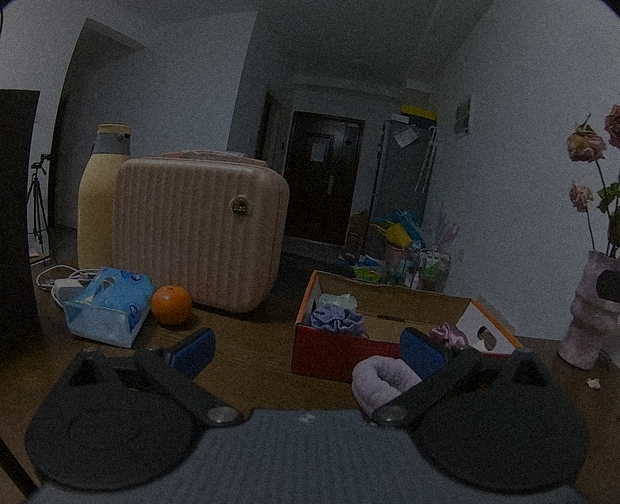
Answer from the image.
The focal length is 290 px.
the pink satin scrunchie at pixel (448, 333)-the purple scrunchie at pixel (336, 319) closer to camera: the purple scrunchie
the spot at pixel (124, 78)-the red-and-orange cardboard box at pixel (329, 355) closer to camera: the red-and-orange cardboard box at pixel (329, 355)
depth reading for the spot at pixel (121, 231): 0.431 m
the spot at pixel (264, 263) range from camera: 0.434 m
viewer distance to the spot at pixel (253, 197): 0.396 m
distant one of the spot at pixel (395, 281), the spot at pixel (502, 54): the spot at pixel (395, 281)
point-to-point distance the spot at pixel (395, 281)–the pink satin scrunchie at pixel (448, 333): 2.037 m
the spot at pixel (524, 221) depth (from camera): 1.027 m
